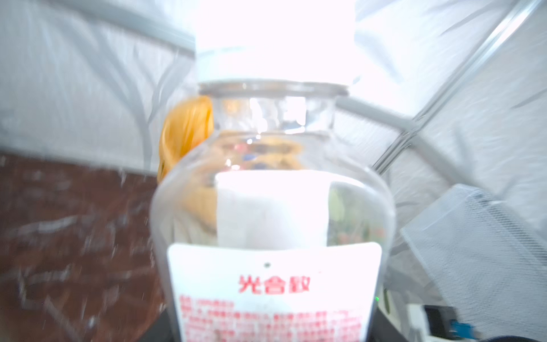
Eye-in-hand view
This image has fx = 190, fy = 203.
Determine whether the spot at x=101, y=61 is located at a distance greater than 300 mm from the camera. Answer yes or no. yes
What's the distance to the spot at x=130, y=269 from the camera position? ~418 mm
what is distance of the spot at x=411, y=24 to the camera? ~465 mm
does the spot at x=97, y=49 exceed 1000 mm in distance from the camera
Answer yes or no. no
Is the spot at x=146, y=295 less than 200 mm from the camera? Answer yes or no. no
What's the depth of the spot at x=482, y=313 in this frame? ~438 mm
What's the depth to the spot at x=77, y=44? ~410 mm
